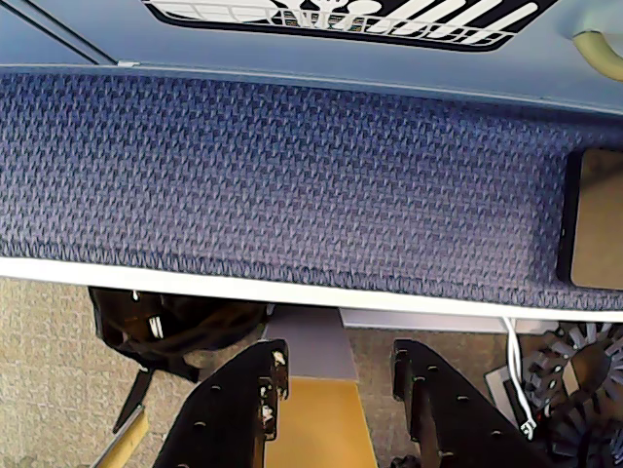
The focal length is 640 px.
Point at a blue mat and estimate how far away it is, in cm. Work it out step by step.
Location: (292, 175)
Edges: (302, 282), (320, 91)
Apparent size = √((320 - 302)² + (282 - 91)²) = 192 px
Real size ≈ 7.1 cm
Depth = focal length · real size / apparent size = 640 · 7.1 / 192 = 23.7 cm
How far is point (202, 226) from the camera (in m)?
0.23
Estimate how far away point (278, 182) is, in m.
0.23
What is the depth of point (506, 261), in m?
0.24
